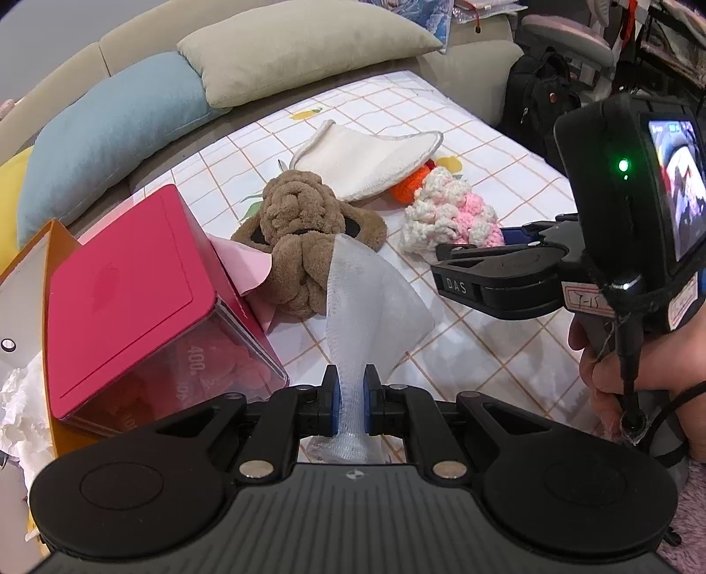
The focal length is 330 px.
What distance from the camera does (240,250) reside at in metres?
0.217

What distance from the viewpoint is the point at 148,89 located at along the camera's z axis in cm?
39.7

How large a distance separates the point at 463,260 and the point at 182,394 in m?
0.175

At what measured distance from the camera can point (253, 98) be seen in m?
0.432

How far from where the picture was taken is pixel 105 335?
127 mm

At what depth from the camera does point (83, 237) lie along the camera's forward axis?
360 mm

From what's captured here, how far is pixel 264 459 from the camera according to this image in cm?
6.2

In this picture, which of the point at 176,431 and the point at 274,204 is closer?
the point at 176,431

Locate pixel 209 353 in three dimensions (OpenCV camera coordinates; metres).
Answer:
(-0.075, 0.030, 0.156)

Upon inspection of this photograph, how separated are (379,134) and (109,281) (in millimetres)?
343

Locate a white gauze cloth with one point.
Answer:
(369, 300)

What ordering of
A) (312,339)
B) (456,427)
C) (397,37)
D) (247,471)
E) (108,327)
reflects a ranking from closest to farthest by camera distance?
1. (247,471)
2. (456,427)
3. (108,327)
4. (312,339)
5. (397,37)

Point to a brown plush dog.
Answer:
(305, 230)

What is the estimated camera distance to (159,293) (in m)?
0.134

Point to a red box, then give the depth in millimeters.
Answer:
(128, 287), 139 millimeters

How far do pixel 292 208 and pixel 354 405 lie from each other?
0.165 m

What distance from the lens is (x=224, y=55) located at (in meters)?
0.406

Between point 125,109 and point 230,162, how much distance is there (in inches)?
9.83

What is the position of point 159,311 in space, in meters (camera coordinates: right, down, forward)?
(-0.088, 0.008, 0.130)

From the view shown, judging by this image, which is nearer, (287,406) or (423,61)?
(287,406)
